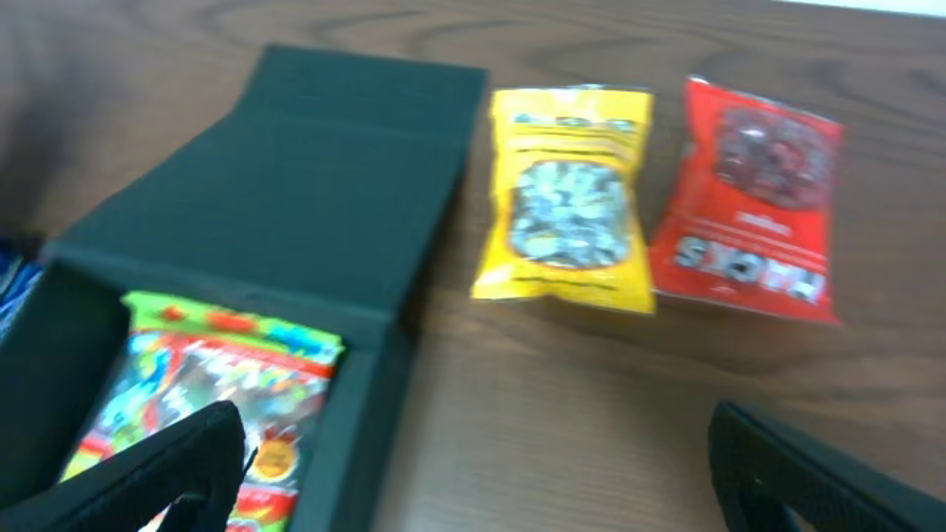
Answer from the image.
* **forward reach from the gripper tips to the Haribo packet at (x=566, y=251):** 212 mm
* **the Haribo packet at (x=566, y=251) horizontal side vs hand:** right
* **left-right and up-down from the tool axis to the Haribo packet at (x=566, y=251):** 61 mm to the right, then 50 mm down
